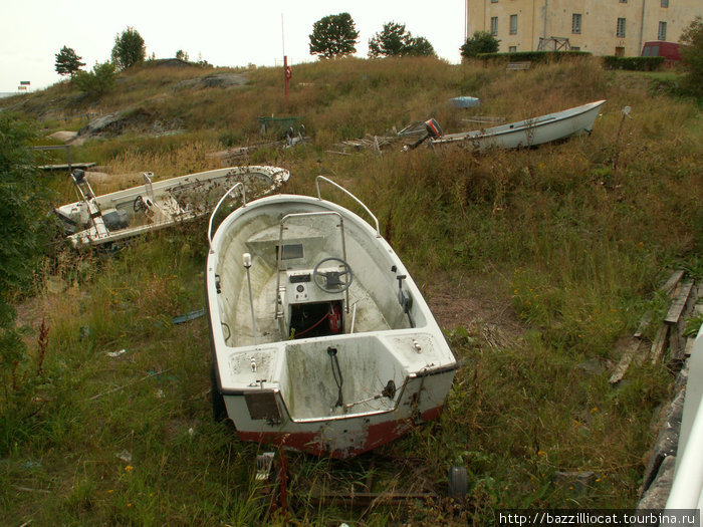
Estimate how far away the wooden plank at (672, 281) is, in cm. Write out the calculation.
Edges: (682, 269), (663, 292)
Actual span: about 30.9 cm
Apparent span = sqrt((682 - 663)^2 + (292 - 269)^2) = 30 px
Focal length: about 510 px
Distance from the camera = focal length * actual span / apparent span = 510 * 30.9 / 30 = 525.3 cm
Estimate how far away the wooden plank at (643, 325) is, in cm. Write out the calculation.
Edges: (650, 311), (636, 339)
Actual span: about 29.3 cm
Apparent span = sqrt((650 - 636)^2 + (339 - 311)^2) = 31 px
Distance from the camera = focal length * actual span / apparent span = 510 * 29.3 / 31 = 482.0 cm
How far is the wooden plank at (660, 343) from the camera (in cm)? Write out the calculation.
Edges: (665, 323), (652, 364)
Actual span: about 37.1 cm
Apparent span = sqrt((665 - 652)^2 + (364 - 323)^2) = 43 px
Distance from the camera = focal length * actual span / apparent span = 510 * 37.1 / 43 = 440.0 cm
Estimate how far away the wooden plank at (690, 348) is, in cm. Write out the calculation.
Edges: (691, 337), (686, 356)
Actual span: about 16.3 cm
Apparent span = sqrt((691 - 686)^2 + (356 - 337)^2) = 20 px
Distance from the camera = focal length * actual span / apparent span = 510 * 16.3 / 20 = 415.6 cm
